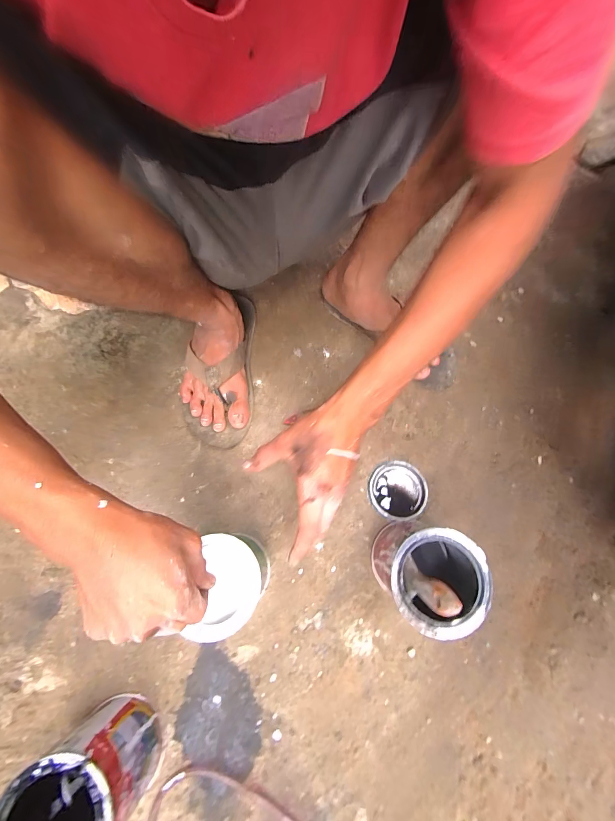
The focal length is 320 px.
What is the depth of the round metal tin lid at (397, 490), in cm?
49.3
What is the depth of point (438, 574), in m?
0.32
